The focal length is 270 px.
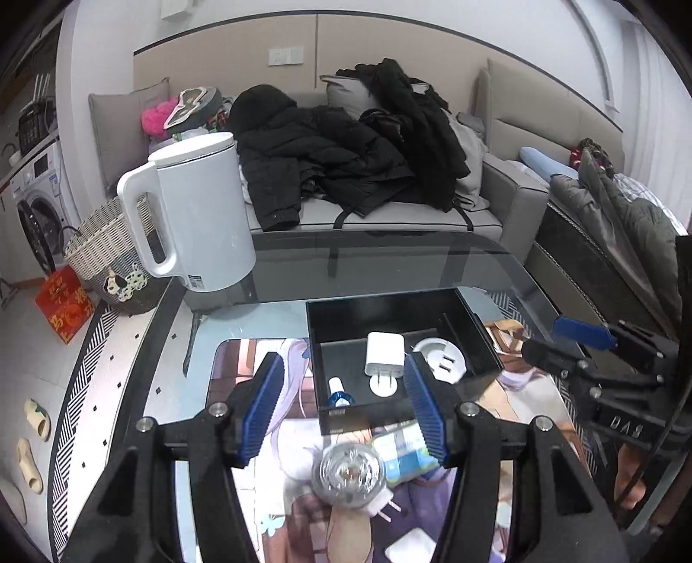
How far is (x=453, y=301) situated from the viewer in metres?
0.292

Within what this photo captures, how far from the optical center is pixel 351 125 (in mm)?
785

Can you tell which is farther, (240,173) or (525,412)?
(240,173)

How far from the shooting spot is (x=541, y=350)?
4.88 inches

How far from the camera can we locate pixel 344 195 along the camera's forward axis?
779mm

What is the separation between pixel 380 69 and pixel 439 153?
0.462 metres

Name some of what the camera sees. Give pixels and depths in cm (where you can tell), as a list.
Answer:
- clear round lid (348, 474)
- black open box (389, 308): 29.2 cm
- round white USB socket (441, 352): 26.1 cm
- blue-green packet (405, 453): 20.2 cm
- printed mat (389, 520)
- small blue-capped bottle (337, 390): 25.9 cm

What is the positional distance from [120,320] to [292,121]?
1.075 metres

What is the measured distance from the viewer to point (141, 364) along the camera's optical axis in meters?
0.272

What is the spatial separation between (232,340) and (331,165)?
0.680 meters

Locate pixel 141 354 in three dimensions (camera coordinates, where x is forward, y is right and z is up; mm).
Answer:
(283, -284, -93)

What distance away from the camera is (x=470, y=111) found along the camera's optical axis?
3.665 feet

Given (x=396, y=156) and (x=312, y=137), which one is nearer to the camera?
(x=396, y=156)

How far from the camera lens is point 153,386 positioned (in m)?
0.252

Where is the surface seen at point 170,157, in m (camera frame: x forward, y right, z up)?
(0.246, -0.213, 0.159)

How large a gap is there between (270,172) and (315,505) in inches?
32.22

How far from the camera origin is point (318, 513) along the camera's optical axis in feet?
0.557
